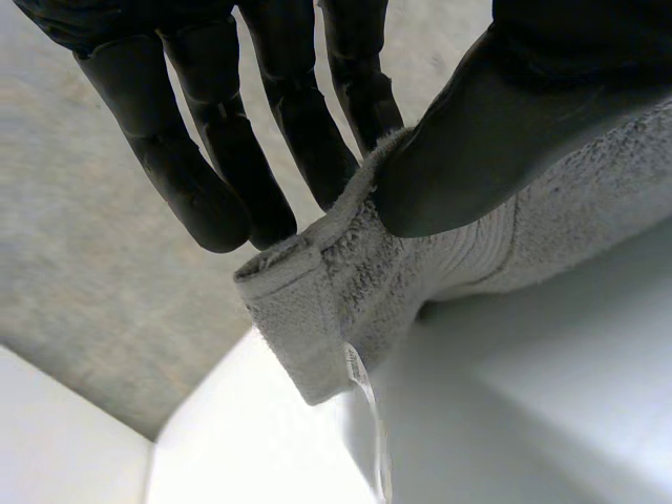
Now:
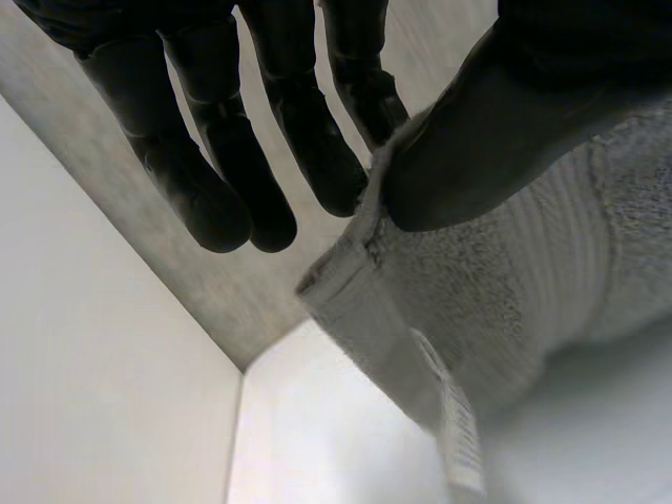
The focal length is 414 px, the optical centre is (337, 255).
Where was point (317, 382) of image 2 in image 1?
[226, 441]
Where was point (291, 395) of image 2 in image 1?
[200, 462]
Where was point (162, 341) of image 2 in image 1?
[30, 439]
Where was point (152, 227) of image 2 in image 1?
[5, 301]
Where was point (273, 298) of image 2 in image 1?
[173, 350]
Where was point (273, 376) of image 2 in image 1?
[183, 440]
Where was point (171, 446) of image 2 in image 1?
out of view
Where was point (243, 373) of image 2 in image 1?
[153, 441]
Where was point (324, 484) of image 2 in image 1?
out of view
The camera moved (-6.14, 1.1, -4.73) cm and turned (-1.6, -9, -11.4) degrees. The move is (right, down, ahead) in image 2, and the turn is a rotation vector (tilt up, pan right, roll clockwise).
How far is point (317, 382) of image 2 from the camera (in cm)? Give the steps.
In image 1: (226, 441)
Lens distortion: small
Corrected for the turn = (226, 441) rotated by (1.6, 9, 11.4) degrees = (262, 403)
Shift in x = 262 − 317 = -55 px
Pixels from centre = 262 − 337 = -75 px
Depth = (focal length × move right − pixels from centre × move ahead) ÷ shift = (414 × (-6.14) − (-75) × (-4.73)) ÷ (-55) = (-2541.96 − 354.75) ÷ (-55) = -2896.71 ÷ (-55) = 52.7 cm
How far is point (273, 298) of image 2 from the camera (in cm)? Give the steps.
In image 1: (173, 350)
Lens distortion: small
Corrected for the turn = (173, 350) rotated by (1.6, 9, 11.4) degrees = (231, 307)
Shift in x = 231 − 273 = -42 px
Pixels from centre = 231 − 337 = -106 px
Depth = (focal length × move right − pixels from centre × move ahead) ÷ shift = (414 × (-6.14) − (-106) × (-4.73)) ÷ (-42) = (-2541.96 − 501.38) ÷ (-42) = -3043.34 ÷ (-42) = 72.5 cm
